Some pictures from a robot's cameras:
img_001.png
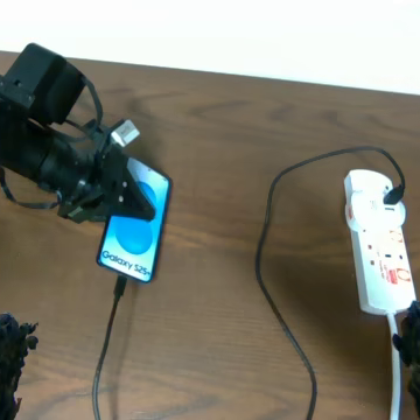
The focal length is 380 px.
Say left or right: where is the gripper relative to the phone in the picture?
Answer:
Right.
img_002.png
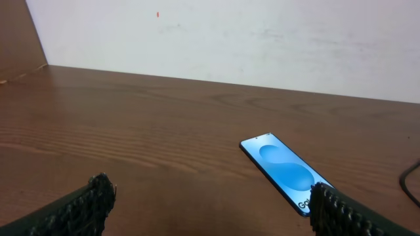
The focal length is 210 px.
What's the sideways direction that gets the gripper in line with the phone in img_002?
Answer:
Right.
